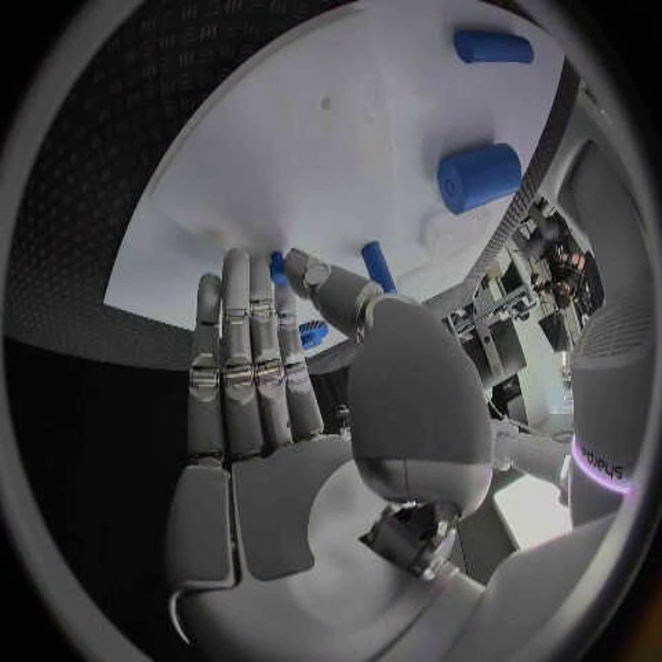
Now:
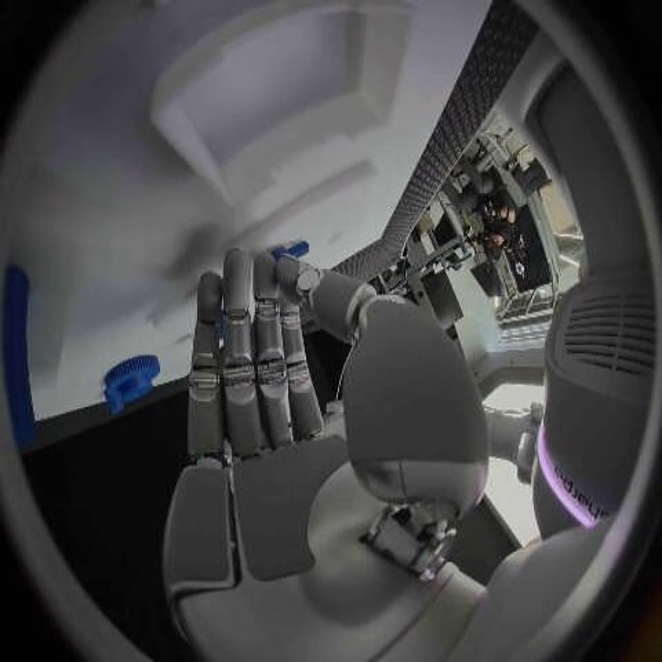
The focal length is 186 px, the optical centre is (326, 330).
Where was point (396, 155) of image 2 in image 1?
[478, 241]
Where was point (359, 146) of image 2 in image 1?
[464, 241]
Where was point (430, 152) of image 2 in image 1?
[495, 233]
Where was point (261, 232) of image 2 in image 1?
[419, 271]
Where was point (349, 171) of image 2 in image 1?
[458, 249]
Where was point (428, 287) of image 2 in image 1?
[494, 334]
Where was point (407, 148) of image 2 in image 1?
[483, 237]
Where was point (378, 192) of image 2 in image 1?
[467, 257]
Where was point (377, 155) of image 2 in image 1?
[470, 242]
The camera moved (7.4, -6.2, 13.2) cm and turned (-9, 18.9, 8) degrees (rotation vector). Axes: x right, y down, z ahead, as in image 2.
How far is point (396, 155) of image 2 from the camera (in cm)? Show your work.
Same point in image 1: (478, 241)
Lens distortion: too large to triangulate
Estimated depth: about 9.8 cm
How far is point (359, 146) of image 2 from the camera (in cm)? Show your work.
Same point in image 1: (464, 241)
Lens distortion: too large to triangulate
Estimated depth: about 7.9 cm
